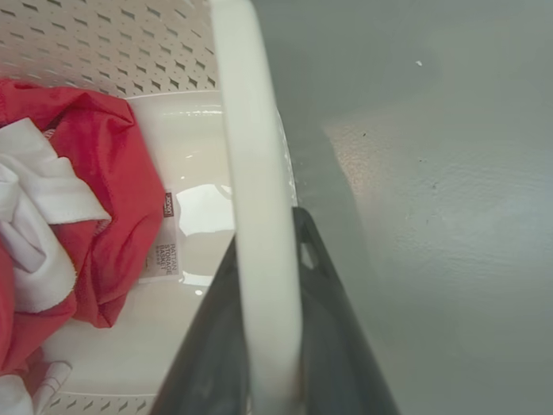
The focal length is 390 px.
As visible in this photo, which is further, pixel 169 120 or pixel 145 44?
pixel 169 120

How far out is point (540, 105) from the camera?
7.97 inches

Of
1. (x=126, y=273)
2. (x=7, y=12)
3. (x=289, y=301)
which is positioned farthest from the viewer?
(x=126, y=273)

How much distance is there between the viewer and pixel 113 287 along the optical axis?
8.95 inches

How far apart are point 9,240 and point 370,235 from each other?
0.184 m

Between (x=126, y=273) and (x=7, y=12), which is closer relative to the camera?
(x=7, y=12)

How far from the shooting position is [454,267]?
0.687ft

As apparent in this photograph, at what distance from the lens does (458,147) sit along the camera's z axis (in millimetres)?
213

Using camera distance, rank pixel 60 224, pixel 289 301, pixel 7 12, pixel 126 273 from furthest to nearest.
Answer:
pixel 126 273 → pixel 60 224 → pixel 7 12 → pixel 289 301

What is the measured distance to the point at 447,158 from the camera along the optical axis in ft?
0.702

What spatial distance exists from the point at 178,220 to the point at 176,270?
0.102 feet

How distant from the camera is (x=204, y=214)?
0.243 metres

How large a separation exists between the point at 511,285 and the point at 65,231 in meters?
0.233

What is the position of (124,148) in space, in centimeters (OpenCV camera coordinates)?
(-9.0, -3.5, 23.7)

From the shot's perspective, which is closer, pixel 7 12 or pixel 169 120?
pixel 7 12

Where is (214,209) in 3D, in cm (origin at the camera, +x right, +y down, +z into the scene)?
(-3.8, 0.1, 24.2)

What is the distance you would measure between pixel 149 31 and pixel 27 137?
8.4cm

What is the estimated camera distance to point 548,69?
0.202 m

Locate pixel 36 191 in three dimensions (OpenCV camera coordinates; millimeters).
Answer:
(-117, -8, 195)

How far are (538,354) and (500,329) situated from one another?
0.072ft

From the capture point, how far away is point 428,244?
214mm

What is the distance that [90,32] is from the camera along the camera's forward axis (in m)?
0.189

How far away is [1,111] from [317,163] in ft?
0.581
